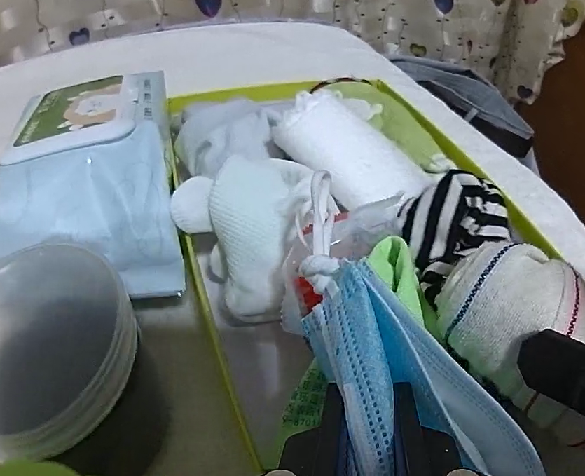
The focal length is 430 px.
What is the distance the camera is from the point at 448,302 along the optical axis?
130mm

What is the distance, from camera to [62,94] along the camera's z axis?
198 millimetres

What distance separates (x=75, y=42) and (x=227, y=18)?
0.24 metres

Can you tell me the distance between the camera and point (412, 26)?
783 mm

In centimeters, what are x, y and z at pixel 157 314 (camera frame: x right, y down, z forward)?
(-5.8, 3.1, 17.6)

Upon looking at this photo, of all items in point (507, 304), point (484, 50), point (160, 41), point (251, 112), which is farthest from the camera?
point (484, 50)

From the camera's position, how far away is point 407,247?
0.15 meters

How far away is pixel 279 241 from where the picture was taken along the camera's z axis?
0.505 ft

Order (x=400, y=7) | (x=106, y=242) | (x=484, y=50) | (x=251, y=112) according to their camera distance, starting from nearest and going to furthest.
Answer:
(x=106, y=242) → (x=251, y=112) → (x=400, y=7) → (x=484, y=50)

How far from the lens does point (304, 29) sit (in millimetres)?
477

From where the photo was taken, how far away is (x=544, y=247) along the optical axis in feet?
0.58

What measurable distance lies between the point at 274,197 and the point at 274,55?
29.4 centimetres

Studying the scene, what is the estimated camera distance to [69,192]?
0.15m

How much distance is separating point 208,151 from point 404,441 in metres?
0.16

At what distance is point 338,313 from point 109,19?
66.9 cm

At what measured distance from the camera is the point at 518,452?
0.299ft

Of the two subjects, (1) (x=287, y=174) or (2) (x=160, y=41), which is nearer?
(1) (x=287, y=174)

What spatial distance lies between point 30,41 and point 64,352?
0.62 metres

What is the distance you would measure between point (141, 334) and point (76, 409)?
77 millimetres

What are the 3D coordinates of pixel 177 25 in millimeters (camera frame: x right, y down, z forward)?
(-194, -340, 619)

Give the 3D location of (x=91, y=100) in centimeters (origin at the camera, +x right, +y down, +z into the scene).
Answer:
(-9.8, -6.7, 18.5)

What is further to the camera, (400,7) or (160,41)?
(400,7)

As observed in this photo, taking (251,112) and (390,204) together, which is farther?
(251,112)
